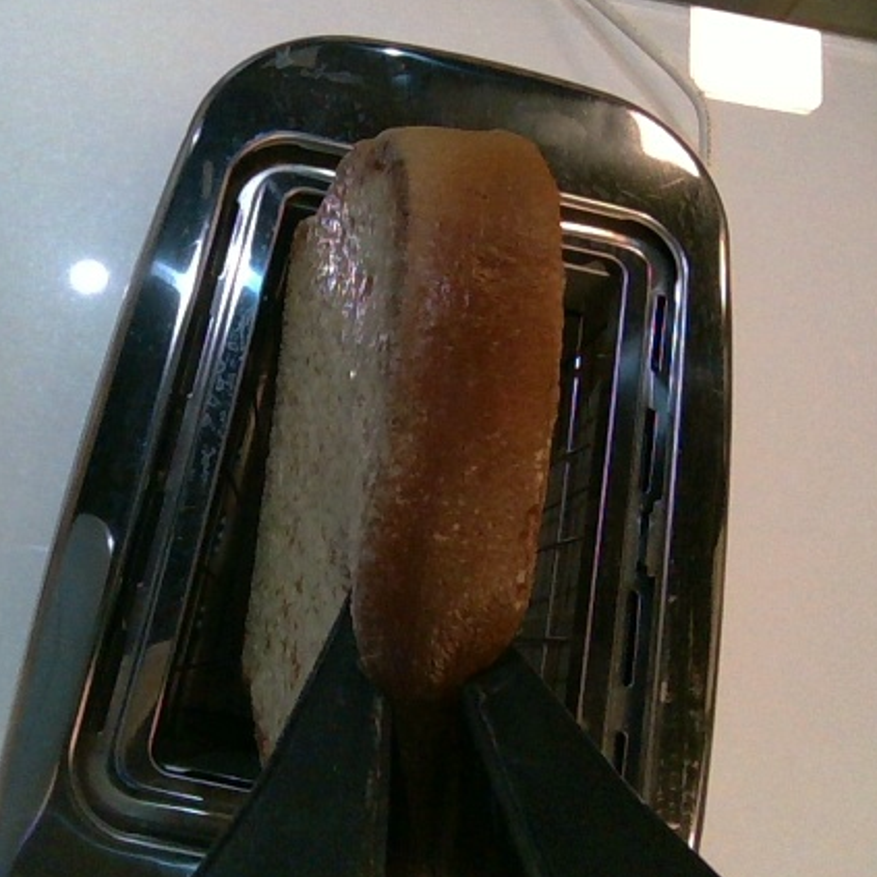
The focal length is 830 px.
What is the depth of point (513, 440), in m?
0.080
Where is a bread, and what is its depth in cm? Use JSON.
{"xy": [421, 320], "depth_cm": 8.1}
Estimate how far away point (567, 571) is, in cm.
20.4
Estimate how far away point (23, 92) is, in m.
0.434
